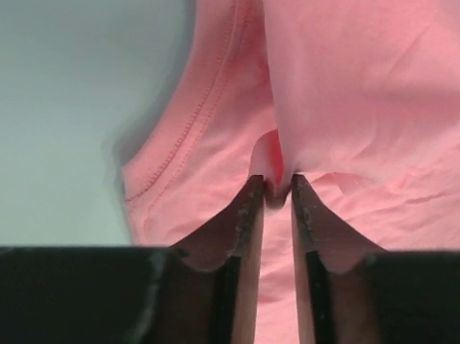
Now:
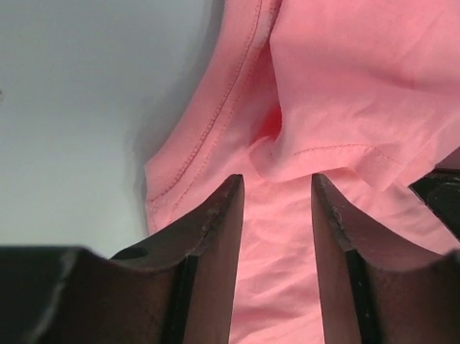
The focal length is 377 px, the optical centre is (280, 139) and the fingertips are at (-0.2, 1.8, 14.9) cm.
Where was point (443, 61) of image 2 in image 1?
[430, 74]
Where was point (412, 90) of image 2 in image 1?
[400, 103]
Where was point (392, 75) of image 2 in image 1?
[375, 89]
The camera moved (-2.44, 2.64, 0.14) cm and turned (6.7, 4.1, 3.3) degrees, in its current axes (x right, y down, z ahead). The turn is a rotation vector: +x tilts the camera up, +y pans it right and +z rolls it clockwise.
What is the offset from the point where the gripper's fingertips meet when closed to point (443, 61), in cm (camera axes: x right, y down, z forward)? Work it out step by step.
Match in image 1: (430, 74)
Lens distortion: small
With the camera's turn undone = (430, 74) rotated by (-6.7, -4.1, -3.3) degrees = (395, 112)
Disparity in y = 112 - 61 = 51 px
Pixels from centre = 112 - 139 = -27 px
Depth = (focal length · move down - pixels from centre · move ahead) / disparity = (377 · 2.64 - (-27) · 0.14) / 51 = (995.28 - (-3.78)) / 51 = 999.06 / 51 = 19.6 cm
Right of the camera = (x - centre x) · depth / focal length = (443 - 280) · 19.6 / 377 = 8.5 cm
Down from the camera = (y - centre y) · depth / focal length = (61 - 139) · 19.6 / 377 = -4.1 cm
From the fingertips = (right, down, depth) - fingertips = (8.5, -4.1, 19.6) - (-0.2, 1.8, 14.9) = (8.7, -5.9, 4.7) cm
Between the fingers? no
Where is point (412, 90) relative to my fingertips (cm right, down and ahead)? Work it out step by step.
Match in image 1: (400, 103)
Lens distortion: small
With the camera's turn undone = (400, 103) rotated by (-6.7, -4.1, -3.3) degrees = (369, 142)
Disparity in y = 142 - 90 = 52 px
Pixels from centre = 142 - 139 = 3 px
Depth = (focal length · move down - pixels from centre · move ahead) / disparity = (377 · 2.64 - 3 · 0.14) / 52 = (995.28 - 0.42) / 52 = 994.86 / 52 = 19.1 cm
Right of the camera = (x - centre x) · depth / focal length = (412 - 280) · 19.1 / 377 = 6.7 cm
Down from the camera = (y - centre y) · depth / focal length = (90 - 139) · 19.1 / 377 = -2.5 cm
From the fingertips = (right, down, depth) - fingertips = (6.7, -2.5, 19.1) - (-0.2, 1.8, 14.9) = (6.9, -4.3, 4.2) cm
Between the fingers? no
